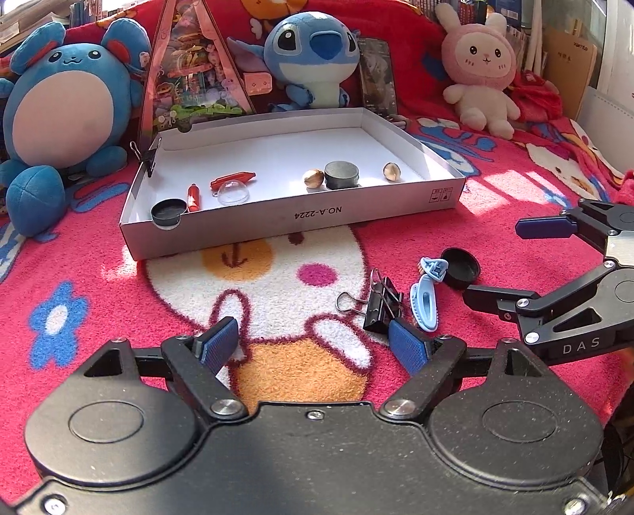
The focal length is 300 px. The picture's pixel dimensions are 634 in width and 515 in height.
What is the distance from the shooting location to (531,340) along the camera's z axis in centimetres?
10.6

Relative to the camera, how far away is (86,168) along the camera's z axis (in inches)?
12.07

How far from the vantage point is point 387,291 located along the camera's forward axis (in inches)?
6.98

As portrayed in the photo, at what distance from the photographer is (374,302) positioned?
6.76 inches

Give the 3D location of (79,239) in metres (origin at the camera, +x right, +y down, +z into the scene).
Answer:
(-0.222, -0.009, 0.214)

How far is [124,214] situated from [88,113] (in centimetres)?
20.8

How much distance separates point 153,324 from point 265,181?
0.181 metres

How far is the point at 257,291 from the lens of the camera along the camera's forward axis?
188 millimetres

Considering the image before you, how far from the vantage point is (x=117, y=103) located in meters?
0.286

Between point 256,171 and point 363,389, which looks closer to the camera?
point 363,389

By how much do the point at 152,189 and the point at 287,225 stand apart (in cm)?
15.7

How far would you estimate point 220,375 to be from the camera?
0.143 meters

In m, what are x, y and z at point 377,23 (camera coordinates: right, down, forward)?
(0.122, -0.435, 0.440)

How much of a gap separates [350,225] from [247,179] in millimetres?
114

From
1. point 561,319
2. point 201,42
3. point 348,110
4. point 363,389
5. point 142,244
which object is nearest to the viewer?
point 561,319

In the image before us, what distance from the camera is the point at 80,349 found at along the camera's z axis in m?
0.139

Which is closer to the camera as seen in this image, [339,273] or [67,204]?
[339,273]

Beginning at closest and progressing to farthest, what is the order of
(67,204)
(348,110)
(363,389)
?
(363,389) → (67,204) → (348,110)

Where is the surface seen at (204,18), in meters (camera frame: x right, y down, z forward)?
(-0.137, -0.289, 0.265)

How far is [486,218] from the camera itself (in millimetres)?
268

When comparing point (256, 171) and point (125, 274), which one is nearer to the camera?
point (125, 274)

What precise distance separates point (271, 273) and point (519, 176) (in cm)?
39.0

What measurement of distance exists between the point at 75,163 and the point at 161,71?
6.59 inches
